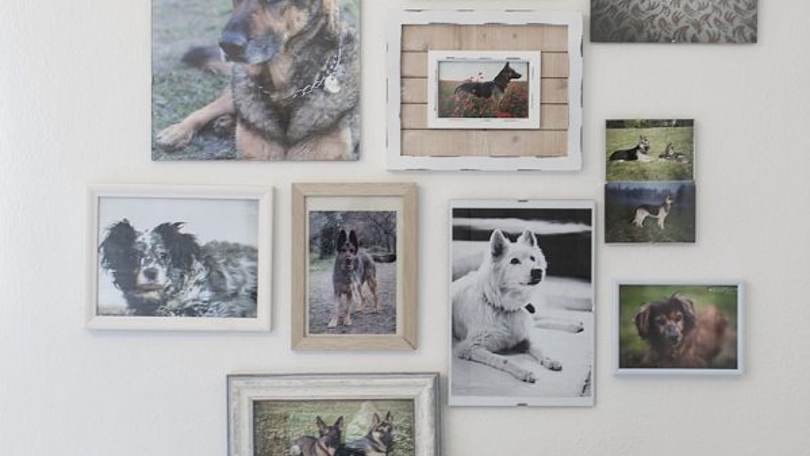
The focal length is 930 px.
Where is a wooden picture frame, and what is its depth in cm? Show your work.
Pixel: (483, 39)
Opposite edges: (388, 91), (580, 89)
Size in the image = sqrt((580 - 388)**2 + (91 - 89)**2) = 192 px
Real size ~ 28.0 cm
Depth = focal length * real size / size in the image = 930 * 28.0 / 192 = 135.6 cm
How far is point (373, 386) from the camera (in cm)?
135.9
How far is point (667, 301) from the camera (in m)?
1.373
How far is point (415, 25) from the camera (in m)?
1.359
